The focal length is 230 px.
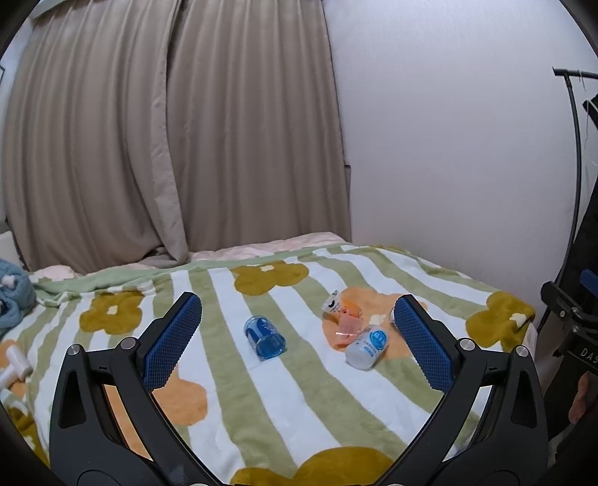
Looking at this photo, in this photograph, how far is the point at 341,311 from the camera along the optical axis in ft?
1.583

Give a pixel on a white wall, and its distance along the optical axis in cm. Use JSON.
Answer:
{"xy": [449, 149], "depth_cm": 70.7}

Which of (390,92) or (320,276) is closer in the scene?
(320,276)

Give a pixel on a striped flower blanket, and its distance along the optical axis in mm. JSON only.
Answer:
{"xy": [283, 403], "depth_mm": 300}

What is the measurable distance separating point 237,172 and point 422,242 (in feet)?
3.031

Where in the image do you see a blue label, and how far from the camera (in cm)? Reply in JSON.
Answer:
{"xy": [367, 347], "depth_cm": 35.4}

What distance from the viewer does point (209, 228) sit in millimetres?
1060

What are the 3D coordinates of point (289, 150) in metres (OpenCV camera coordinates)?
(-0.050, -0.441, 1.178)

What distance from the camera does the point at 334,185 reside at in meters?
1.291

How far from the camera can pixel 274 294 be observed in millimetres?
622

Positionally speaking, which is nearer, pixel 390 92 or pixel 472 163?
pixel 472 163

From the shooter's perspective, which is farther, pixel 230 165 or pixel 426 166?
pixel 230 165

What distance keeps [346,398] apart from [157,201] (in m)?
0.839

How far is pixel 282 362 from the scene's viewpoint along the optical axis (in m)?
0.400

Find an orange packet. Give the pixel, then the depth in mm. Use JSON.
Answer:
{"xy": [347, 325], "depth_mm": 453}

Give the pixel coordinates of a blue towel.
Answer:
[14, 296]

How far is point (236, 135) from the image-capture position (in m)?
1.038

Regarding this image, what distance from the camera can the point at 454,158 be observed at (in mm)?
696

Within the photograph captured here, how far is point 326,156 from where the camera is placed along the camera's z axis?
4.153ft

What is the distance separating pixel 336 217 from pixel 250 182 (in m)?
0.529

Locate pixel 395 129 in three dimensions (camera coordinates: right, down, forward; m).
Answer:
(0.444, -0.477, 0.922)

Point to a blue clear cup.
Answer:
(265, 337)

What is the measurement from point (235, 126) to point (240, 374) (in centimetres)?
105.9
